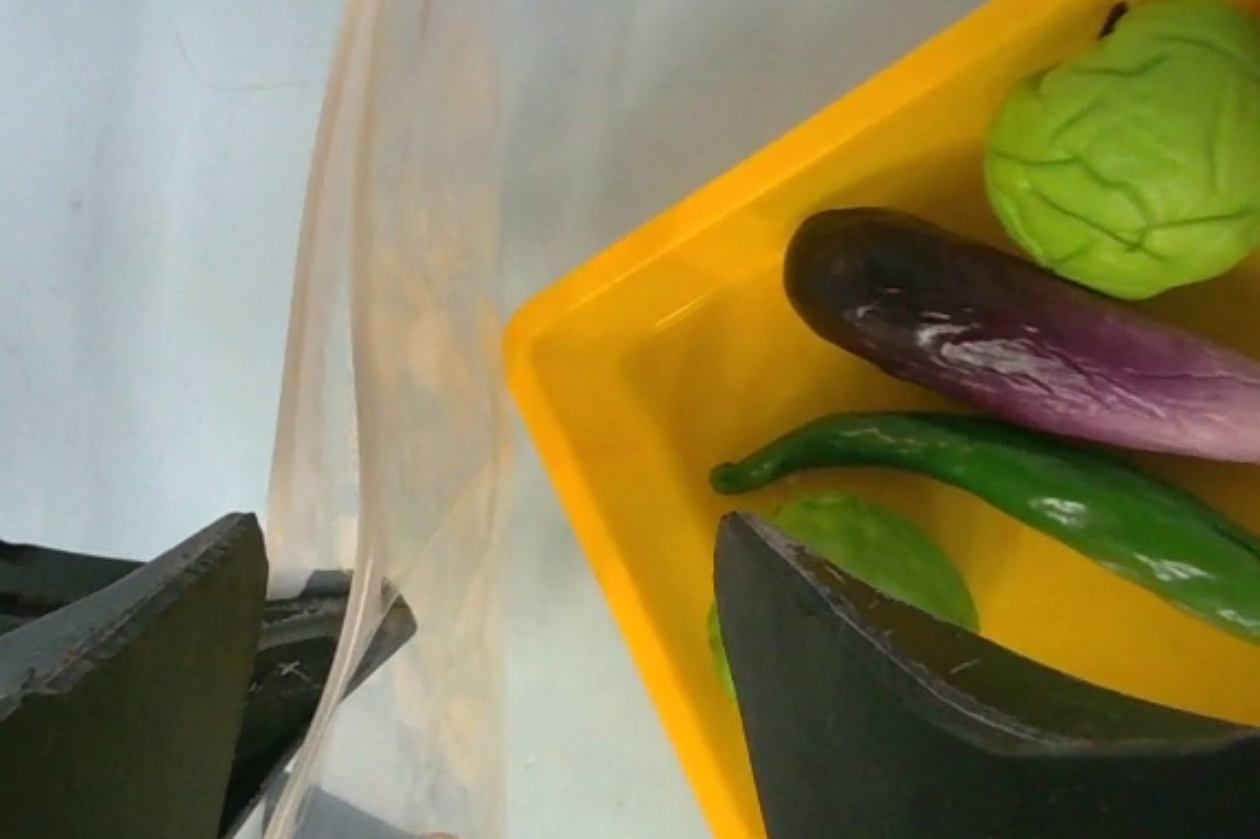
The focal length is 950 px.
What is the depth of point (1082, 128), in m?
0.218
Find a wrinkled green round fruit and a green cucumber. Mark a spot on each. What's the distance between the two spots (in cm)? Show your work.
Wrinkled green round fruit: at (1146, 139), depth ≈ 21.1 cm
Green cucumber: at (1093, 500), depth ≈ 24.9 cm
Gap in the image plane ≈ 8.5 cm
Depth gap = 24.9 - 21.1 = 3.8 cm
Total distance = √(gap in the image plane² + depth gap²) = √(8.5² + 3.8²) = 9.3 cm
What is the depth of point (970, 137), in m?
0.272
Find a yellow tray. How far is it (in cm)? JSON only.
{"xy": [611, 401], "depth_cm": 32.5}
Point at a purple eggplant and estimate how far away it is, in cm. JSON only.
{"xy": [1073, 357], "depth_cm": 24.2}
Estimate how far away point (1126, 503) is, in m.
0.245
